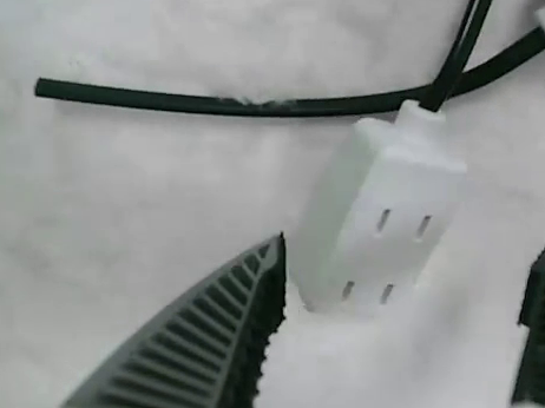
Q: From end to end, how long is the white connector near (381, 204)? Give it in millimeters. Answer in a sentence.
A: Tip to tip, the white connector near (381, 204) measures about 55 mm.
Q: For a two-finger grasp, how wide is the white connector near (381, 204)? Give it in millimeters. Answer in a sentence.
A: Side to side, the width of the white connector near (381, 204) is about 35 mm.
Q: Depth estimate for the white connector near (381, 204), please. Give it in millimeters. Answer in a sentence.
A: Along the camera's viewing axis, the white connector near (381, 204) is 125 mm out.
